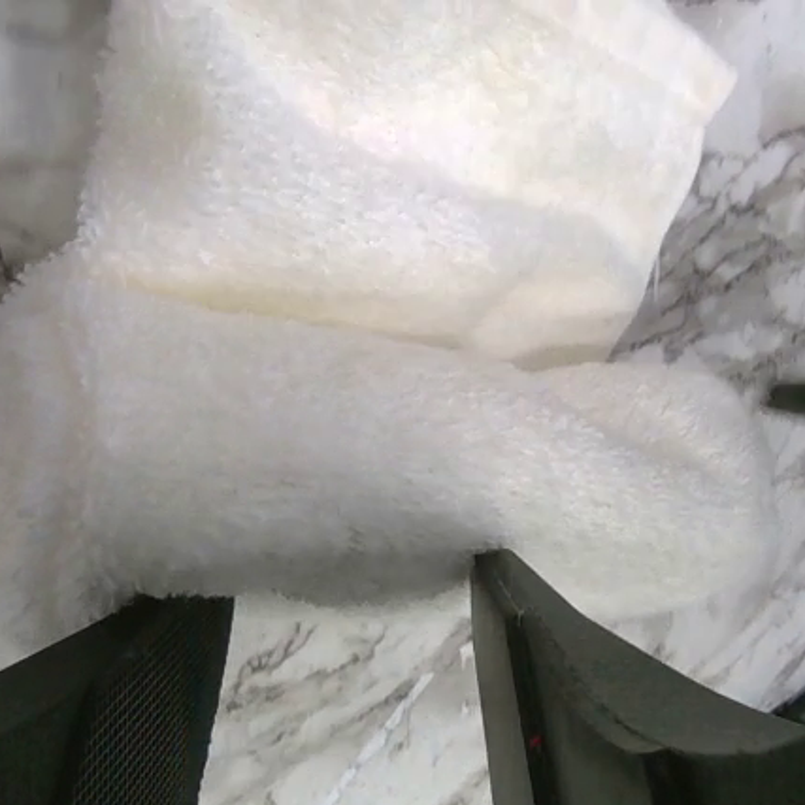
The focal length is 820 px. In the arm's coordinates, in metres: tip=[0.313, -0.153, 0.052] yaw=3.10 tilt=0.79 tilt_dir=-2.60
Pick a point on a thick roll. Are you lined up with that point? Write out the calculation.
Thick roll: pixel (338, 472)
Going straight down, the gripper lands at: (350, 564)
Gap right in the image ≈ -0.010 m
Gap up in the image ≈ 0.028 m
Image right, in the arm's axes = (cos(yaw), sin(yaw)) = (cos(3.10), sin(3.10)) = (-0.999, 0.042)
Image up, in the arm's axes = (-sin(yaw), cos(yaw)) = (-0.042, -0.999)
Move = gap right · image right + gap up · image up = -0.010 · (-0.999, 0.042) + 0.028 · (-0.042, -0.999) = (0.009, -0.028) m
Target = tip + move = (0.313, -0.153) + (0.009, -0.028) = (0.322, -0.181) m
Distance to move = √(0.009² + (-0.028)²) = 0.029 m
Lined up (within 0.02 m)? 0.029 ≥ 0.02, so no
